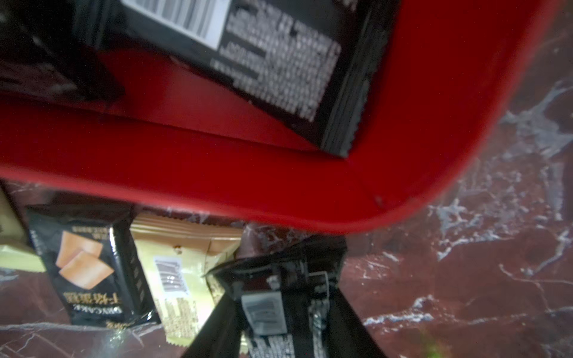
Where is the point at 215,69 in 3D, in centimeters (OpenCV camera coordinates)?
(-2.0, -3.0, 6.0)

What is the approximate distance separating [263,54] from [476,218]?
12.2 cm

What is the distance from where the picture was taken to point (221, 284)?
0.084 m

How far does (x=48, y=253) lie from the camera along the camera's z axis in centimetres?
10.2

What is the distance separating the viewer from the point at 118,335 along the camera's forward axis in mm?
144

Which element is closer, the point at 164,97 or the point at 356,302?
the point at 164,97

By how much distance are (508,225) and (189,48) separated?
6.20 inches

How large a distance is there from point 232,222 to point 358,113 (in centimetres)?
7.8

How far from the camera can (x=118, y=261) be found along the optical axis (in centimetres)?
10.1

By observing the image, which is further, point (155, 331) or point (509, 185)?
point (155, 331)

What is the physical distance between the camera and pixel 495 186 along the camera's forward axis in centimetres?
9.4

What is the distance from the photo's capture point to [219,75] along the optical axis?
6.1 cm

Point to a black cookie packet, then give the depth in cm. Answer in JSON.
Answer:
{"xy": [263, 309], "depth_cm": 7.6}

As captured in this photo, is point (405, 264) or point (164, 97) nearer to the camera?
point (164, 97)

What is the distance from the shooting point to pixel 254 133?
0.277 feet

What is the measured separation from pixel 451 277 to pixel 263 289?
0.111 meters

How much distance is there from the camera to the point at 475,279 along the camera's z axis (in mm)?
113

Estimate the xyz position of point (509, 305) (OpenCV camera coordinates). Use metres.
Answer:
(0.135, 0.072, 0.119)
